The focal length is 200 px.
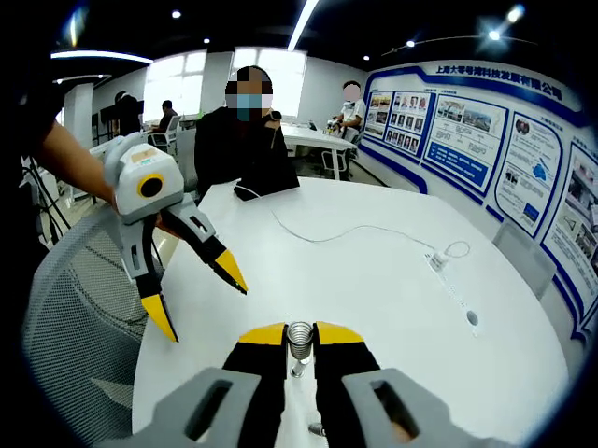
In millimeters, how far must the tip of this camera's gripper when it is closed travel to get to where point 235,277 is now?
96

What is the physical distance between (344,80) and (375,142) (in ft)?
5.64

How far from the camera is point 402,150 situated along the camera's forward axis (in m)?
2.76

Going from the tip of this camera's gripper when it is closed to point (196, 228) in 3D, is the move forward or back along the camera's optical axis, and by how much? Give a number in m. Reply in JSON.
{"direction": "forward", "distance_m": 0.063}

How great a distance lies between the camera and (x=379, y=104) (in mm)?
3173

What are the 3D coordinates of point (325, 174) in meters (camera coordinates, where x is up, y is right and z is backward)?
(0.766, 0.314, -2.565)

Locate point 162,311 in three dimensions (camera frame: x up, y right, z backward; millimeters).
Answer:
(-71, -124, -132)

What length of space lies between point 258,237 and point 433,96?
304.7 cm

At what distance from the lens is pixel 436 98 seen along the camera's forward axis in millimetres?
1758

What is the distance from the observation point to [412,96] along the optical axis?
7.305ft

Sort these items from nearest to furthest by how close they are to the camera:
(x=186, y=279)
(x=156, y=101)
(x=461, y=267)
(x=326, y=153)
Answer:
(x=186, y=279) → (x=461, y=267) → (x=326, y=153) → (x=156, y=101)

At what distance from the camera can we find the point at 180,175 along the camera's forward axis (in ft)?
0.54

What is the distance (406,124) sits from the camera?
2528mm

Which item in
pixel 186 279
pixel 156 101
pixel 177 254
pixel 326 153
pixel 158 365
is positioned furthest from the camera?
pixel 156 101

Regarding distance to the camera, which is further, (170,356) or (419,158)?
(419,158)

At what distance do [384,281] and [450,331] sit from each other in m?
0.18

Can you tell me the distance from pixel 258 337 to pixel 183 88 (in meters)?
5.14

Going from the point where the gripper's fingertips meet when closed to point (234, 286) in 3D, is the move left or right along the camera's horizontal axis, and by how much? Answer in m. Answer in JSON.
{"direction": "left", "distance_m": 0.073}

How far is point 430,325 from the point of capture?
0.27m

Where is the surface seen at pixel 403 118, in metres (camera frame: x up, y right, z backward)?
(1.885, 1.681, -2.580)

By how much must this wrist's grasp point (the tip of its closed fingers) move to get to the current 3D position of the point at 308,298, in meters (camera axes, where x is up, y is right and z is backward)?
(-0.046, 0.006, -0.177)

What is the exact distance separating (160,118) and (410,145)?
17.302 feet

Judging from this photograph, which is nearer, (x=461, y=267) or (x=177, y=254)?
(x=177, y=254)

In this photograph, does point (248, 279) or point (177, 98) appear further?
point (177, 98)

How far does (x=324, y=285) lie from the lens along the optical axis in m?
0.33

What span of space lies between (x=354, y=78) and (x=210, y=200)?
15.655 ft

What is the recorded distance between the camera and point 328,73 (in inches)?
132.64
